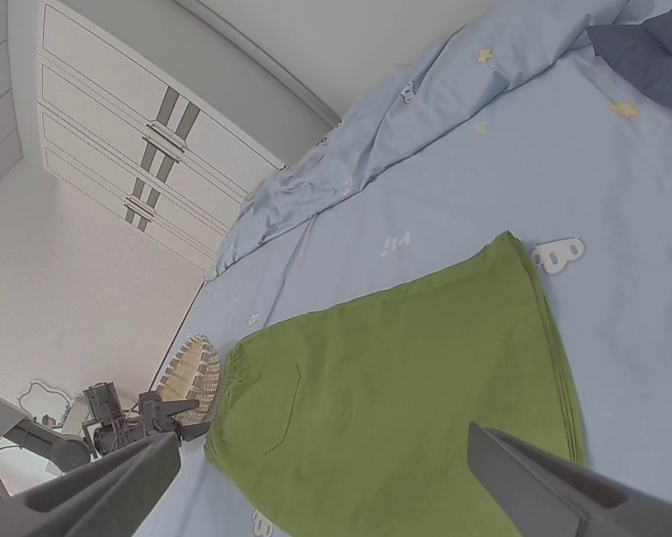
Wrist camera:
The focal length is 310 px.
From the viewpoint of this photo, the point at x=179, y=50 is 1175 millimetres away.
The point at x=391, y=148 lies at a distance from the point at x=70, y=361 of about 3680 millimetres.
From where the picture was taken, the point at x=70, y=361 is about 2516 millimetres away.
